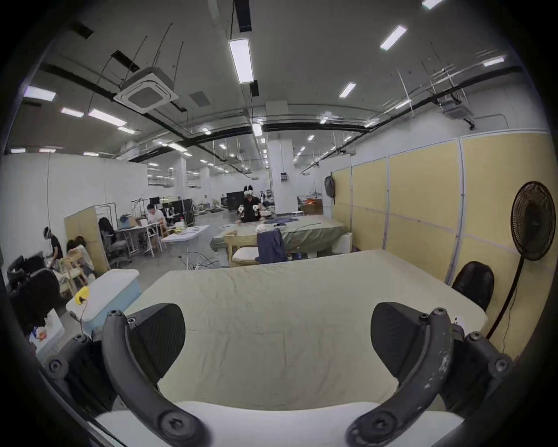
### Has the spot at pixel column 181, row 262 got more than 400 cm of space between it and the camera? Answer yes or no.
No.

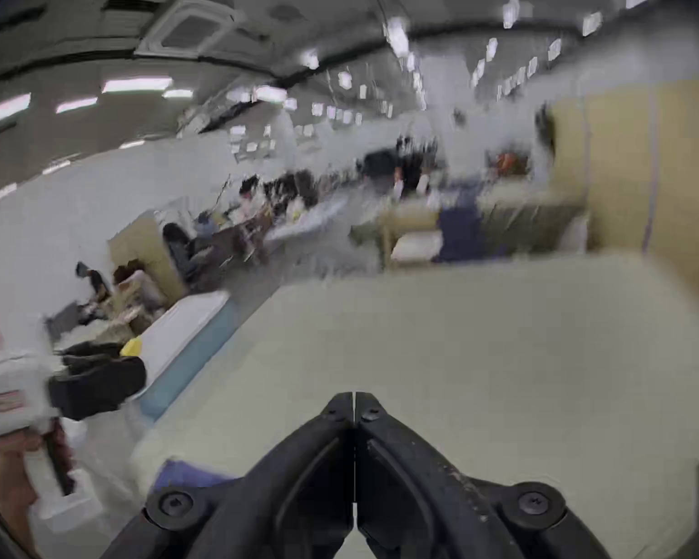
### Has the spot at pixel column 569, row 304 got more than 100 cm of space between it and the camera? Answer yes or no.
No.

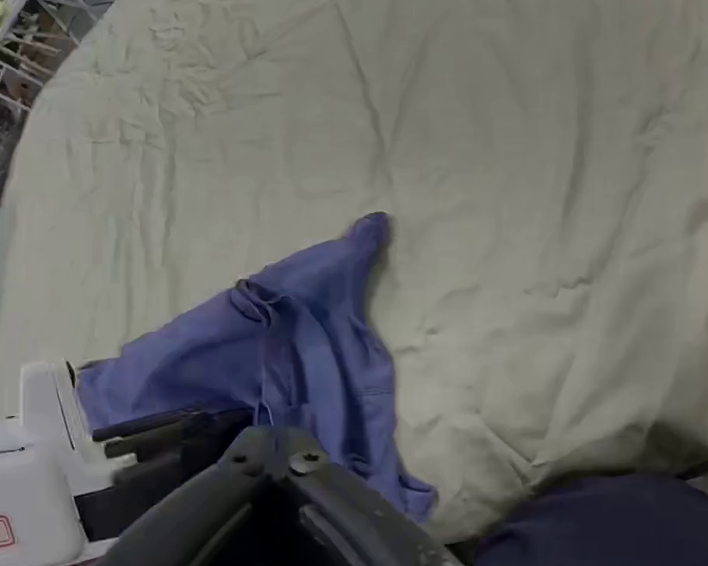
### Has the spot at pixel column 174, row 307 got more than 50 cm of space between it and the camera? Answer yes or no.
No.

